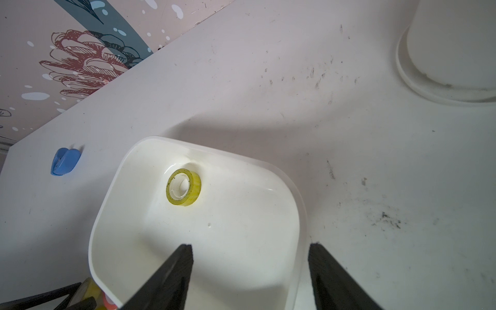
**Side of the tape roll at (183, 188) with respect to the end effector: left or right?**
Left.

**How far are the pincers' tips from the shallow white plastic bin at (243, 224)?**
0.124 m.

**The tape roll at (183, 188): how far in front of the fingers, along the direction the hand points?**
0.148 m.

